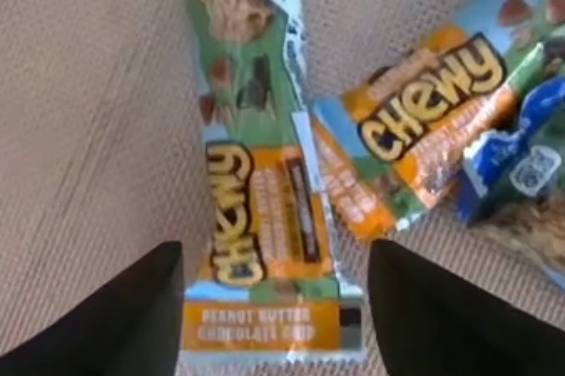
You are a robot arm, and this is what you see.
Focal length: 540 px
In the wrist view, how should the gripper be shifted to sit in line with the green-and-orange granola bar @ (256, 228) (centimeters)? Reply in plain English.
Answer: Shift 0.4 cm left and 0.2 cm up.
What's the camera depth reading for the green-and-orange granola bar @ (256, 228) (centimeters)? Reply in plain English.
Answer: Its depth is about 11.7 cm.
